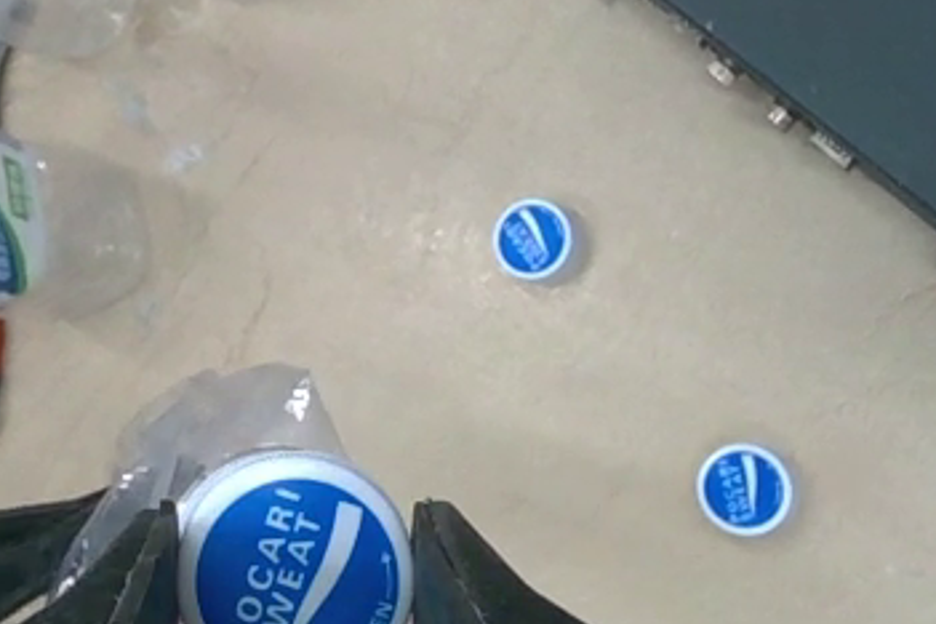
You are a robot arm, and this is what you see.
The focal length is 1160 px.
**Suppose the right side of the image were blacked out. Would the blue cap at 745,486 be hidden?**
yes

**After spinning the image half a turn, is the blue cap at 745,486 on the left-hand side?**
yes

